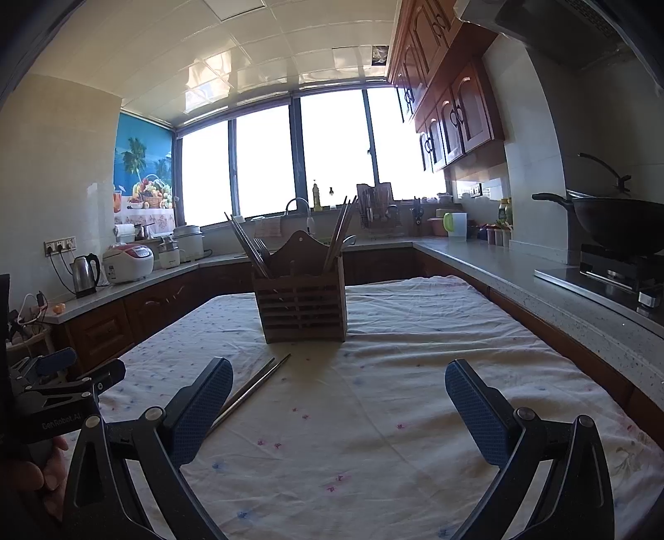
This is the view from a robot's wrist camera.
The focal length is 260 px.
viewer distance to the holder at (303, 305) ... 0.410 meters
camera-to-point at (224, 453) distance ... 0.184 meters
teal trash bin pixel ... Teal trash bin not found
